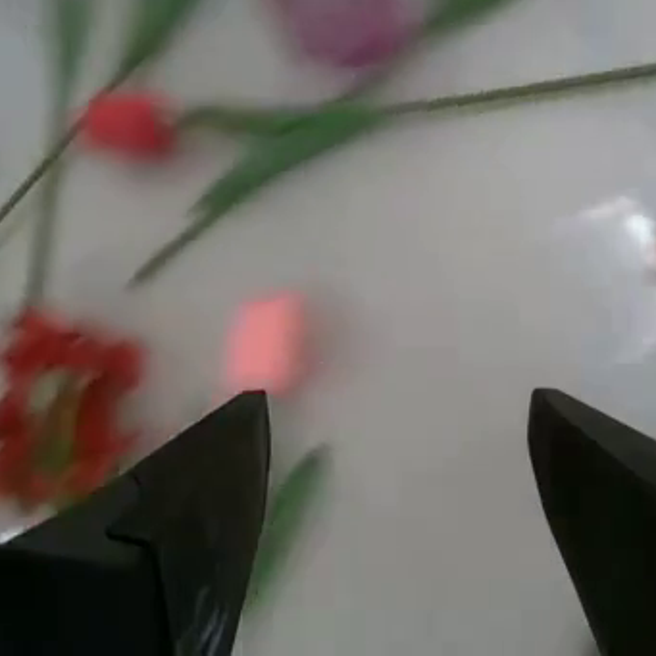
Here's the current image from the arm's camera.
Q: Starting above the leaf @ 464,0, does the gripper need to move right in the image to reach the pink tulip @ 349,24?
A: no
Q: Pushing the leaf @ 464,0 in a straight line until it touches the pink tulip @ 349,24: which way does the leaf @ 464,0 travel in the camera's view, left or right?
A: left
